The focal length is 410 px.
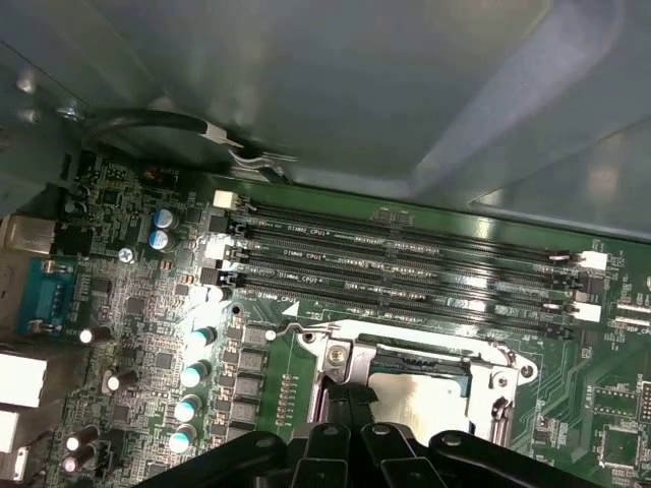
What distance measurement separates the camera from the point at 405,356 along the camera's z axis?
0.166m

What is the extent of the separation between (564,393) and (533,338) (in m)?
0.027

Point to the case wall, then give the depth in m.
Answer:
(356, 92), 0.093 m

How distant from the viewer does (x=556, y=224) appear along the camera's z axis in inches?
6.71

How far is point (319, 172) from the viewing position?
165mm

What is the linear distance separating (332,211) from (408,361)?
0.070m

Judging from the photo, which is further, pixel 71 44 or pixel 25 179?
pixel 25 179

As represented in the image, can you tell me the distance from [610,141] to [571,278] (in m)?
0.091

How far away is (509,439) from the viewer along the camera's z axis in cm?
16.5

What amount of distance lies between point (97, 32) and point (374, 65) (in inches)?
2.26

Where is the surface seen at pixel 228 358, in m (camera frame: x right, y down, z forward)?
(-0.040, 0.046, 0.169)

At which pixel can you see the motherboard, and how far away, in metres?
(132, 305), 0.170 metres

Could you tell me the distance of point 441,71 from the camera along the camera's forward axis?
0.078m

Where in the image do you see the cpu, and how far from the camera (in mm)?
[417,391], 163 mm

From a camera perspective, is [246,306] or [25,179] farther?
[246,306]

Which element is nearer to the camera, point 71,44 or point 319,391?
point 71,44

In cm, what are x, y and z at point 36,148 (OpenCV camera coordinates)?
(-8.4, -2.9, 11.7)

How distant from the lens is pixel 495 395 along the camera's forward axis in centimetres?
16.5

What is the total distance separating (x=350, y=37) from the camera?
7.3 centimetres

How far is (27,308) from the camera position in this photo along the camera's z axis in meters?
0.159
